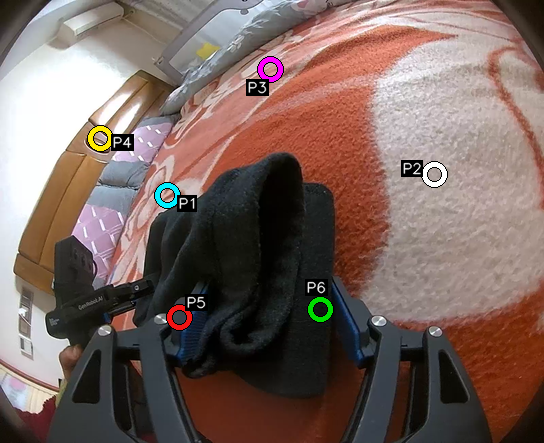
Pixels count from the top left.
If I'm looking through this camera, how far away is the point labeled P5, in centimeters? Roughly 7.4 centimeters.
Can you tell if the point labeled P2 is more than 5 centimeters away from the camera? yes
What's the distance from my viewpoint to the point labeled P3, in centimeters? Roughly 42.3 centimeters from the viewpoint.
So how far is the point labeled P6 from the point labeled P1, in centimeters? It's about 47.8 centimeters.
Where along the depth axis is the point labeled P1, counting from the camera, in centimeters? I'd estimate 46.9 centimeters.
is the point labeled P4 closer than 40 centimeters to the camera no
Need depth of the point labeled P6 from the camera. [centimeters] 9.2 centimeters from the camera.
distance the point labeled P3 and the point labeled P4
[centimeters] It's about 118.3 centimeters.
